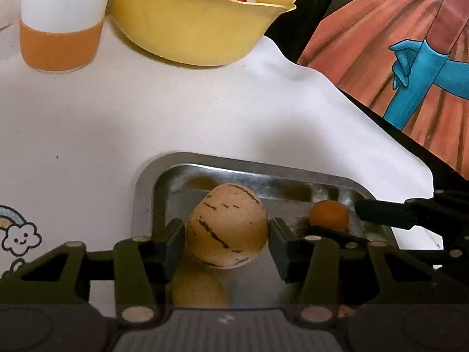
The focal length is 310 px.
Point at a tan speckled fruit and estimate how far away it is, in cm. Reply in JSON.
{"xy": [227, 226], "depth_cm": 14.5}
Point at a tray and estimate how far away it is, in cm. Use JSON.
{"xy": [170, 187], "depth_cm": 20.0}
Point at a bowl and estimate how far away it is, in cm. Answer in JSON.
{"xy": [184, 25], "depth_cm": 25.2}
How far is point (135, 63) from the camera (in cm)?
29.1
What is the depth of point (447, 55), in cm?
52.2
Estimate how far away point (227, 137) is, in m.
0.265
